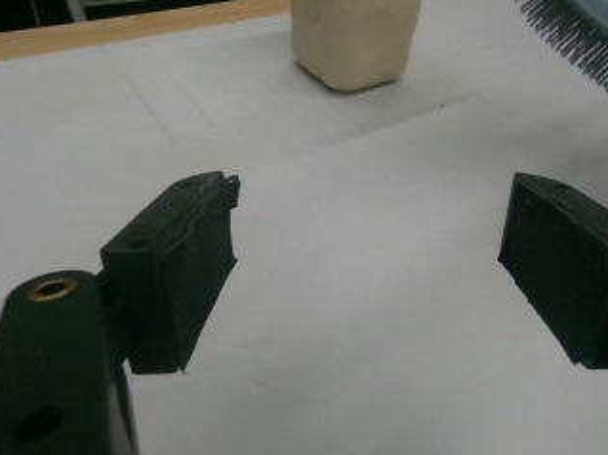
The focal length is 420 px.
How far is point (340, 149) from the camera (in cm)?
28.6
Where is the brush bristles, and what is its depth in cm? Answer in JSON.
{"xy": [599, 56], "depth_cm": 22.6}
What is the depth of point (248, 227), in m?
0.23
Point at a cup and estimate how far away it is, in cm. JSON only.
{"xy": [357, 40], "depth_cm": 29.7}
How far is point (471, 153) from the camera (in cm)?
30.1
